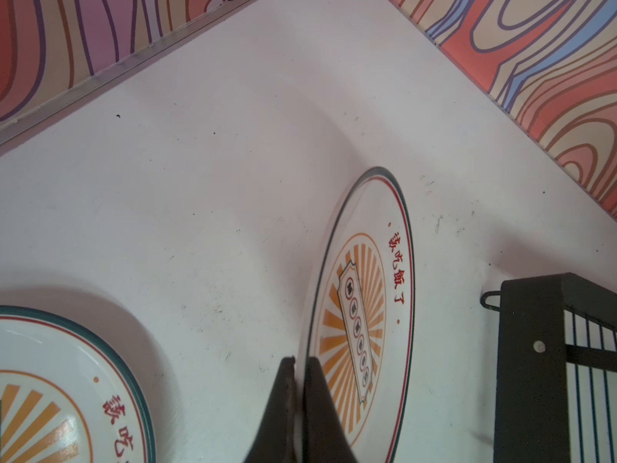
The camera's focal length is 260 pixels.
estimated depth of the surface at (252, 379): 19.4 centimeters
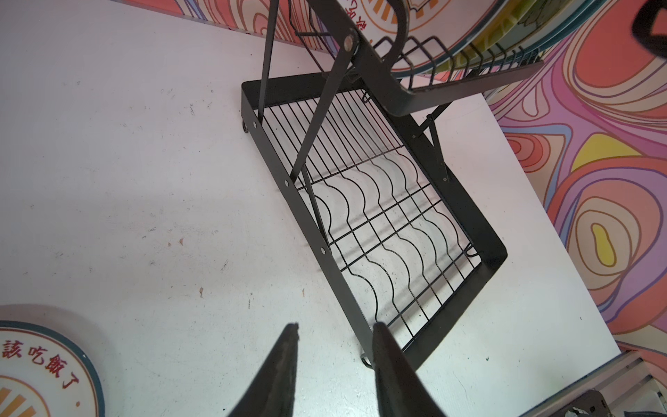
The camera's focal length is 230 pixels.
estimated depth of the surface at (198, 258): 28.7 centimeters
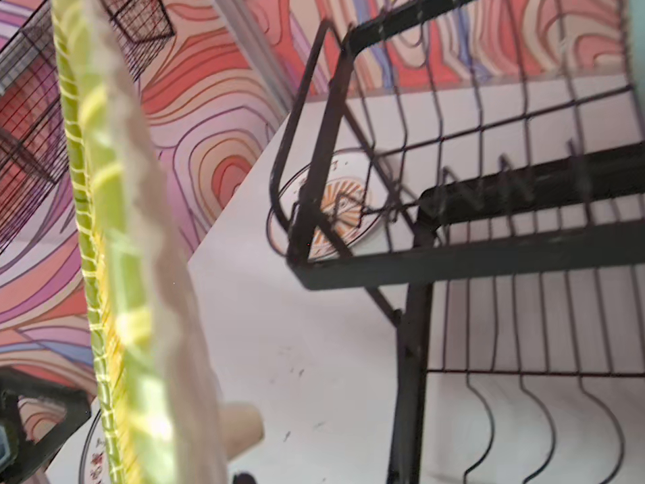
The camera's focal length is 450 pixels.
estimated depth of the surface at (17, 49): 51.0 centimeters
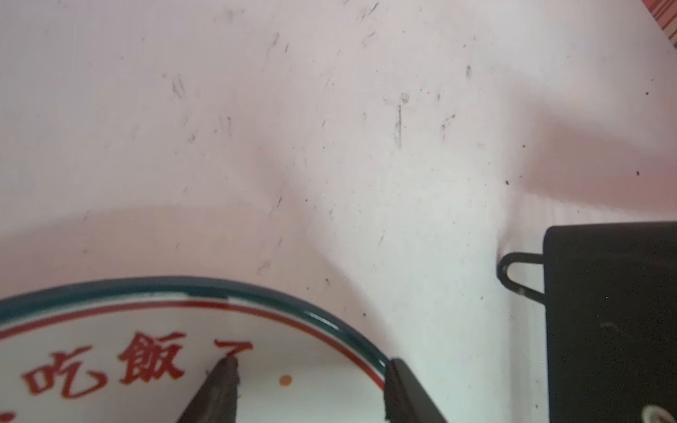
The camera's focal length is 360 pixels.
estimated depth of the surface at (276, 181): 11.8 centimeters
